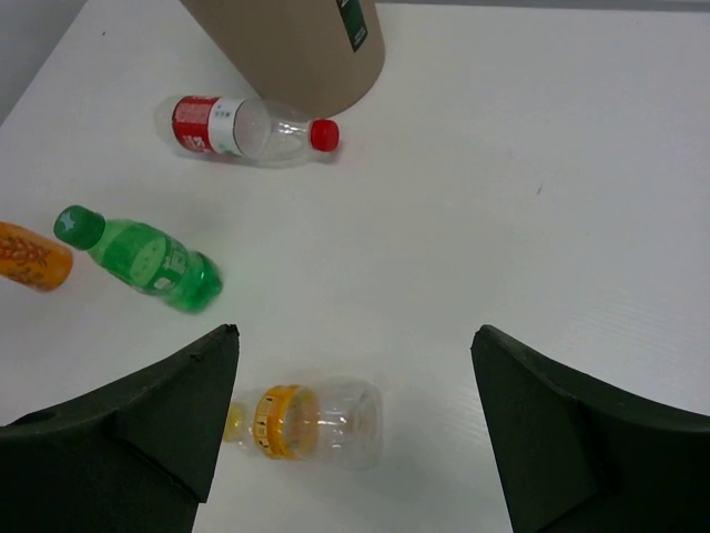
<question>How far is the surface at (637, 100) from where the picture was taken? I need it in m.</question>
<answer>About 0.387 m</answer>
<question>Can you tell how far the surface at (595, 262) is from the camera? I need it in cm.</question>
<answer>About 34.8 cm</answer>
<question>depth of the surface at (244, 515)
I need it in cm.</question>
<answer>About 36.1 cm</answer>
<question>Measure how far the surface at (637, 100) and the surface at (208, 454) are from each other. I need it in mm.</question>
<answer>About 443 mm</answer>
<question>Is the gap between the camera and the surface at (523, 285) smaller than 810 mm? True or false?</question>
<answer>True</answer>
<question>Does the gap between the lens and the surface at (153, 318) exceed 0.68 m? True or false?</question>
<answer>False</answer>
